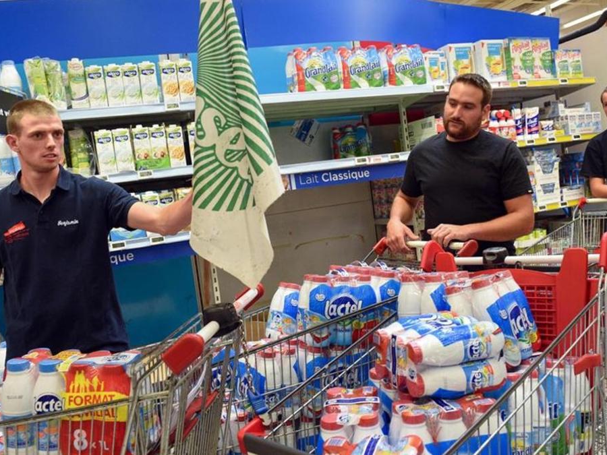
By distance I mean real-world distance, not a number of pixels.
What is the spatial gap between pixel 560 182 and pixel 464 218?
8.46ft

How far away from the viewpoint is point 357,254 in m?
4.44

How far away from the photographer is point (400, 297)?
1.43 meters

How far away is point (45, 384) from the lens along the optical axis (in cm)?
104

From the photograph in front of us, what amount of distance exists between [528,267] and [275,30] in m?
2.76

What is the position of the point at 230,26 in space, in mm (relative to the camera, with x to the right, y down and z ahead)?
(-151, -419, 1116)

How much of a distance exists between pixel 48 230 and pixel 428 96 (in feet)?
10.0

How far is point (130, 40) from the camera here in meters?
3.48

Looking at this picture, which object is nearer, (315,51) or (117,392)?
(117,392)

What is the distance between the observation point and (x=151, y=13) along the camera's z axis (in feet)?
11.6

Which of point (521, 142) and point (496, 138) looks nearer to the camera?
point (496, 138)

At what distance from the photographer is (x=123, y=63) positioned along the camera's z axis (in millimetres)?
3310

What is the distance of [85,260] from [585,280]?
1.52 m

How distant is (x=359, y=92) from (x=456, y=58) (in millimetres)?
1036

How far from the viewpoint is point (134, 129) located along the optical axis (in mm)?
3018

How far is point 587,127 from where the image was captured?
4.42 meters

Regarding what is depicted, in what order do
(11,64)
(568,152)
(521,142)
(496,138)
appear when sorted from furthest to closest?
(568,152) > (521,142) > (11,64) > (496,138)

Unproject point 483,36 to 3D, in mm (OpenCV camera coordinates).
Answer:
(1588, -1693, 4779)

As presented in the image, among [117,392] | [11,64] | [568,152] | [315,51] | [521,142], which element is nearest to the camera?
[117,392]

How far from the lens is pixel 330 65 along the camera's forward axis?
3.41m

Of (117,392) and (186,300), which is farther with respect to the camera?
(186,300)

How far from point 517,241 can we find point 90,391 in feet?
12.5

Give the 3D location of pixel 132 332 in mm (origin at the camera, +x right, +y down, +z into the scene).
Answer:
(-1160, 714, 3618)
